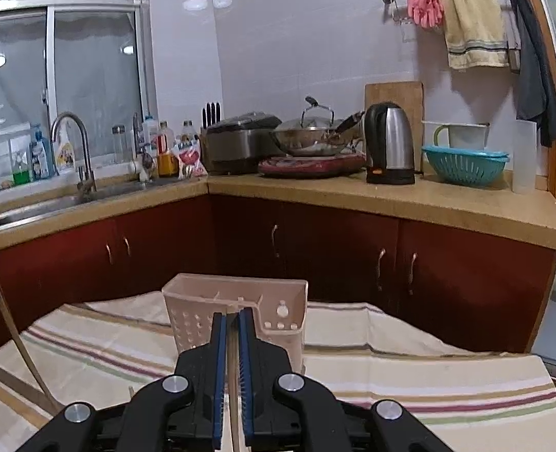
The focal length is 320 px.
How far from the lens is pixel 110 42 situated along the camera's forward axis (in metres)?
1.42

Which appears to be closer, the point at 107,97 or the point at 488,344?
the point at 488,344

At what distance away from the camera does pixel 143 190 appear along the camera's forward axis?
1071 mm

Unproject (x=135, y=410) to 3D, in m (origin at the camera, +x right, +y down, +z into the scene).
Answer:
(-0.032, 0.043, 0.058)

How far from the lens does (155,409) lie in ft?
0.20

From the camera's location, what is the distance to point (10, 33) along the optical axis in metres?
0.96

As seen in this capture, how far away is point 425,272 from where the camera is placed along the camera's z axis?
662mm

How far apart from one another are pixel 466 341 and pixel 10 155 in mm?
1919

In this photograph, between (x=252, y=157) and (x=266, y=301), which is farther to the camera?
(x=252, y=157)

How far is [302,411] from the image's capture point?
64 millimetres

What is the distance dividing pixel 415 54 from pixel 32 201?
67.69 inches

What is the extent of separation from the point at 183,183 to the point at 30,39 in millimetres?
1262

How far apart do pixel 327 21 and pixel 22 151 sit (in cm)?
151.9

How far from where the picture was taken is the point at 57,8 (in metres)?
1.05

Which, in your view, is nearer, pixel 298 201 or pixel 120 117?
pixel 298 201

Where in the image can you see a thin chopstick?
[233,411]

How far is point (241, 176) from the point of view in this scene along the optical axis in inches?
47.43

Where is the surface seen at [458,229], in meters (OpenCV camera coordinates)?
(0.382, 0.003, 0.586)
